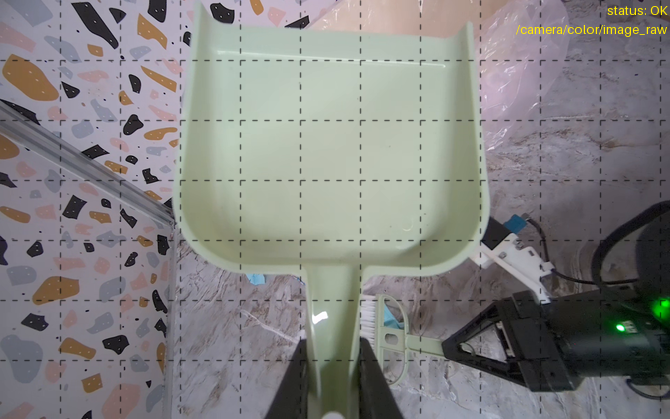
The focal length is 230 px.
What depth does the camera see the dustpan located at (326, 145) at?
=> around 115 mm
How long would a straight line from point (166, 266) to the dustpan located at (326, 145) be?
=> around 671 mm
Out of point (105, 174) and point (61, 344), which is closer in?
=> point (61, 344)
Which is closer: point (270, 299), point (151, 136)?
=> point (270, 299)
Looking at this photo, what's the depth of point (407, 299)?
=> around 366 mm
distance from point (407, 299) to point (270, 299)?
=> around 241 mm
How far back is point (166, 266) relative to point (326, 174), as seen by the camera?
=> around 500 mm
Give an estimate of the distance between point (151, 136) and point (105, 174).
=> around 134 mm
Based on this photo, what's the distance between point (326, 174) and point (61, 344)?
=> around 529 mm
